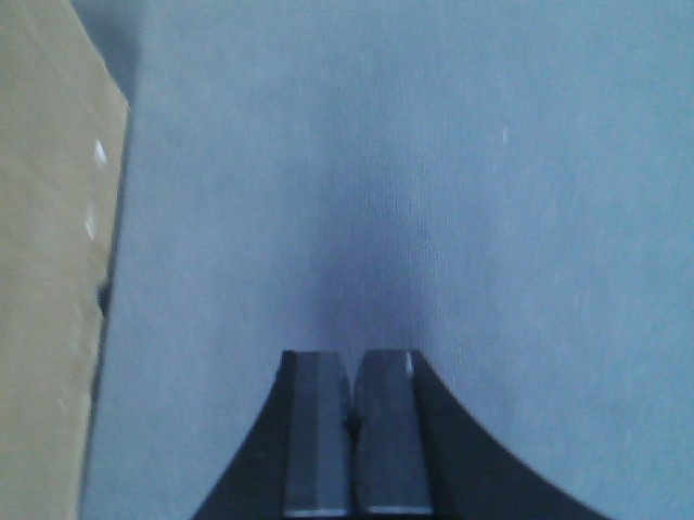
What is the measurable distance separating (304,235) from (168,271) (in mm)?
99

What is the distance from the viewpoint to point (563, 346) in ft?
1.156

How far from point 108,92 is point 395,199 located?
22.1 cm

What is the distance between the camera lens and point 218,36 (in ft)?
1.510

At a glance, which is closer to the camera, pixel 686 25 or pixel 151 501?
pixel 151 501

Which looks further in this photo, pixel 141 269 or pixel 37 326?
pixel 141 269

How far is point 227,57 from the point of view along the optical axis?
448mm

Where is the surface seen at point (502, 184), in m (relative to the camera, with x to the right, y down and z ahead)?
(0.114, -0.042, 0.394)

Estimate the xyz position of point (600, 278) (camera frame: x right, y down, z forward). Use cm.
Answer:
(17.2, 2.6, 36.7)

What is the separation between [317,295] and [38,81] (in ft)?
0.690

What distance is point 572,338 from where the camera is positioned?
35.4cm

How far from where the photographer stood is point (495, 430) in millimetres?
319

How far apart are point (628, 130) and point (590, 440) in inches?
9.04

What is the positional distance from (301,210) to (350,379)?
124 millimetres

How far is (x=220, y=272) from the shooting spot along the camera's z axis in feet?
1.237

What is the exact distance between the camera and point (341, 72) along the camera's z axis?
440mm

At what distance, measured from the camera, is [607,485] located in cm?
32.0

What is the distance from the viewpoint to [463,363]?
346mm

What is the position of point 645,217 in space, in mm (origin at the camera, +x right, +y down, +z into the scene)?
(212, -17, 384)

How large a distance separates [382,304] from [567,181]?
0.542ft
